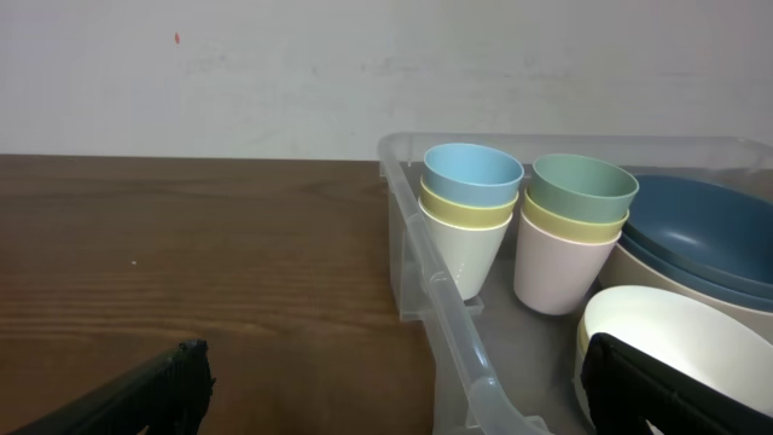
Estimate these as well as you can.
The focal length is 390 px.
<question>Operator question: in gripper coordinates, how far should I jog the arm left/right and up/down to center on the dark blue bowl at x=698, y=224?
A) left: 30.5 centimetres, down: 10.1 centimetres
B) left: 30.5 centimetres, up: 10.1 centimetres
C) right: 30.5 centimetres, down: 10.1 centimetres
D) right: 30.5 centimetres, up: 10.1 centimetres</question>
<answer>C</answer>
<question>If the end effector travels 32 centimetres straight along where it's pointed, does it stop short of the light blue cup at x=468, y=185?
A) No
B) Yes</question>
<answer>A</answer>
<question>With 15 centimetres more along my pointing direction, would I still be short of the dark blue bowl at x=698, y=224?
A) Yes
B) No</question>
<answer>A</answer>
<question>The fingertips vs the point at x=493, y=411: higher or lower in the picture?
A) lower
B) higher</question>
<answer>B</answer>
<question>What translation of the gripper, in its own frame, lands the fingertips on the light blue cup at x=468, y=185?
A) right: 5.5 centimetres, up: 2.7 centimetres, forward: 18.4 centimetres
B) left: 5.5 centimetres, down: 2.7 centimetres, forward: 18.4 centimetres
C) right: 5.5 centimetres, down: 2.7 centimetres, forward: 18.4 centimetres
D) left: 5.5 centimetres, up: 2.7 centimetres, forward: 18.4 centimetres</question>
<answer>C</answer>
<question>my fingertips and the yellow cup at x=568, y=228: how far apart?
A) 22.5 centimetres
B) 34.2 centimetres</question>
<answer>A</answer>
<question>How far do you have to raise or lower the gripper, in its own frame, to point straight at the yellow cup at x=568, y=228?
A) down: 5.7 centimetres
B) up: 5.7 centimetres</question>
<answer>A</answer>
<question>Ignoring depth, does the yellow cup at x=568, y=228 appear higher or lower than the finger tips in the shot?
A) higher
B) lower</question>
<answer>A</answer>
